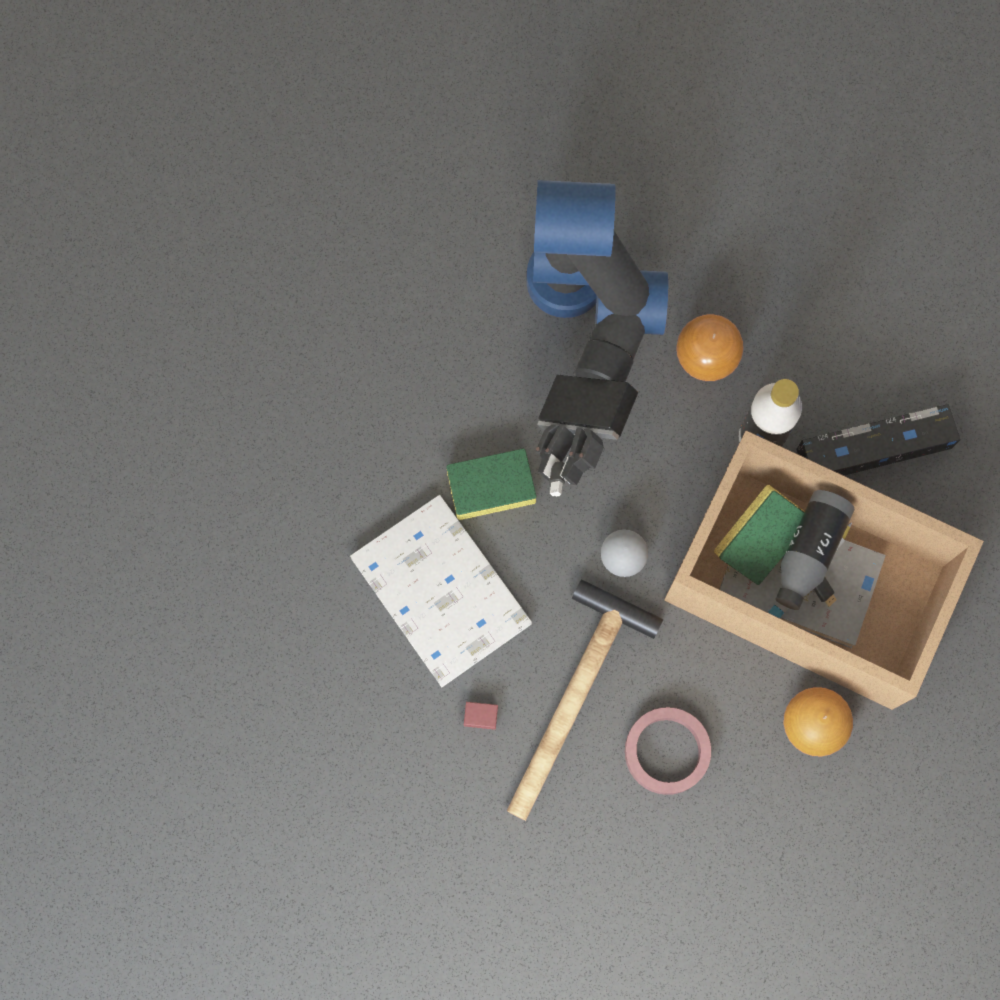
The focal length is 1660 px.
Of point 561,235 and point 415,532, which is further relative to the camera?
point 415,532

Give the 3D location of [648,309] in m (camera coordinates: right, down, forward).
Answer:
(0.177, -0.227, 1.981)

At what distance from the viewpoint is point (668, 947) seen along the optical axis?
192.1cm

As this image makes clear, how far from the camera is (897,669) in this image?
78.58 inches

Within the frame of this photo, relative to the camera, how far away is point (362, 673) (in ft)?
6.559

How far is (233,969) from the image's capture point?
1916 mm

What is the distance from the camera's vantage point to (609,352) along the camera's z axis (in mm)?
1966

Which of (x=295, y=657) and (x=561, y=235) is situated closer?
(x=561, y=235)

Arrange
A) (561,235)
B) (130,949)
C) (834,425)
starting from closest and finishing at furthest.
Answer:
(561,235)
(130,949)
(834,425)

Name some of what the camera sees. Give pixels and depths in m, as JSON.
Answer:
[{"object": "bottle", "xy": [813, 546], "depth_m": 1.905}, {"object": "sponge", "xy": [761, 535], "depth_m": 1.955}]

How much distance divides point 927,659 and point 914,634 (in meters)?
0.117

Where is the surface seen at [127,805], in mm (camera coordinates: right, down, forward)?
(-440, 361, 1962)

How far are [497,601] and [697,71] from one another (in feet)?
2.496

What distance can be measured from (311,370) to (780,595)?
0.650 meters

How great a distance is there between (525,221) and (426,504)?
400 millimetres

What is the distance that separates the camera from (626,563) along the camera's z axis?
1979 mm

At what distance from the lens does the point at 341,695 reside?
199.3 cm

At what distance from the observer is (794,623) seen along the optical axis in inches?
78.63
